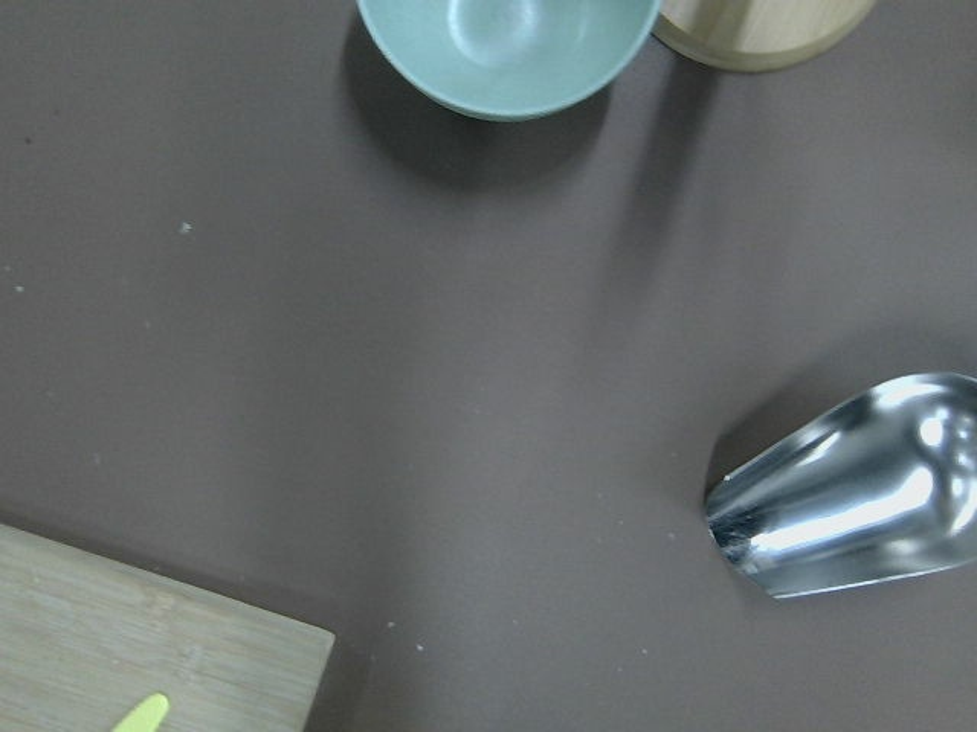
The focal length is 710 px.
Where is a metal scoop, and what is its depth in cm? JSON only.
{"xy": [863, 499], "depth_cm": 34.6}
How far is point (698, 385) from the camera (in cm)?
36.4
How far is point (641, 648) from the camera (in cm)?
37.1
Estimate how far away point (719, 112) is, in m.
0.356
